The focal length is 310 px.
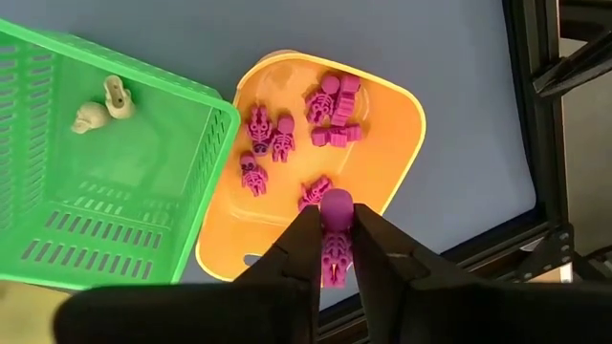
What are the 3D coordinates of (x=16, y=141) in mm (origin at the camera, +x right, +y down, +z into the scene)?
(-154, -16, 166)

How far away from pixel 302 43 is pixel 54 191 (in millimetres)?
197

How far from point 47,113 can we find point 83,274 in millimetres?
102

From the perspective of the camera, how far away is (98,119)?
0.183 meters

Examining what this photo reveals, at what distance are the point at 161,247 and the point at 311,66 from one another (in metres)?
0.171

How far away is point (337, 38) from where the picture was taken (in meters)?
0.194

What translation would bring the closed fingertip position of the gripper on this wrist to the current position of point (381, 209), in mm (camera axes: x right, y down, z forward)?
(38, 5, 86)

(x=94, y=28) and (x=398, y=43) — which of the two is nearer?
(x=94, y=28)

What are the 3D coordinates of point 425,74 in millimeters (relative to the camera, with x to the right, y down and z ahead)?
(83, -67, 214)

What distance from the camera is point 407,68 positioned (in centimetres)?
21.0

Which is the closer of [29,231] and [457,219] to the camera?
[29,231]

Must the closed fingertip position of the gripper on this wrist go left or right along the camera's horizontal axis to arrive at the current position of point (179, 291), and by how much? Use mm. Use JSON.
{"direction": "left", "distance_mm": 25}

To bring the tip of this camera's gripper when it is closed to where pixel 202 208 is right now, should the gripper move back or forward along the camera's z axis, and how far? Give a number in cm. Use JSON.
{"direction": "forward", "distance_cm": 7.0}

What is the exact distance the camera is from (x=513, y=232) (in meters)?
0.299

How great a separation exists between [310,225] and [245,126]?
0.137 m

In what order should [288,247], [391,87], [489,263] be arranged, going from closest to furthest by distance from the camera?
[288,247] < [391,87] < [489,263]

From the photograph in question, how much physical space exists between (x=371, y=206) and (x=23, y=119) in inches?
8.00

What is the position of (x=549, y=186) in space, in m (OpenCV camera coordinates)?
(0.213, 0.013, 0.269)

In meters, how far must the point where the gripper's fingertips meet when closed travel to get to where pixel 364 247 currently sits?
0.024

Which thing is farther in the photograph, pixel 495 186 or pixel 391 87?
pixel 495 186

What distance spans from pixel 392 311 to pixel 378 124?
0.155 m

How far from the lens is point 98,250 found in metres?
0.214

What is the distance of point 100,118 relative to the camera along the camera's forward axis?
18.3 cm

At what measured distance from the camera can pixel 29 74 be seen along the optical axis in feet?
0.509

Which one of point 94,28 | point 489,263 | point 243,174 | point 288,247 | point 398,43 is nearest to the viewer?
point 288,247

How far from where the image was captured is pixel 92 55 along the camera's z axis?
0.129m

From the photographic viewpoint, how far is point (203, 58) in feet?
0.620
